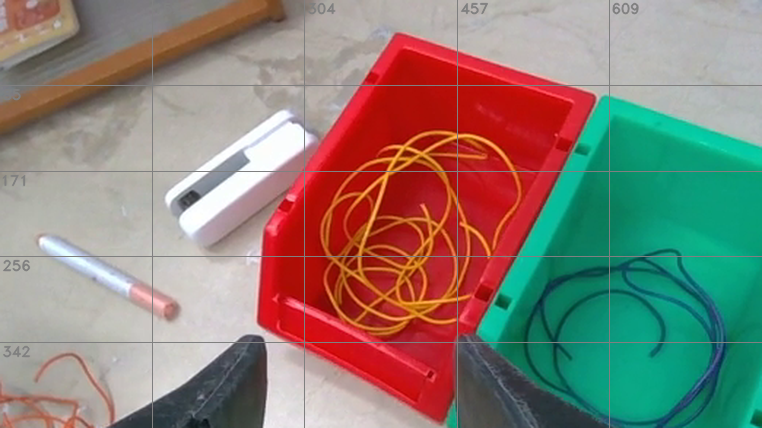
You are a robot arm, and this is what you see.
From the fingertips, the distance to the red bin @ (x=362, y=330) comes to 185 millimeters.
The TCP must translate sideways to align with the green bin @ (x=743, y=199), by 191 millimeters to the right.
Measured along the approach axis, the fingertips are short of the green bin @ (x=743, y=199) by 147 millimeters.
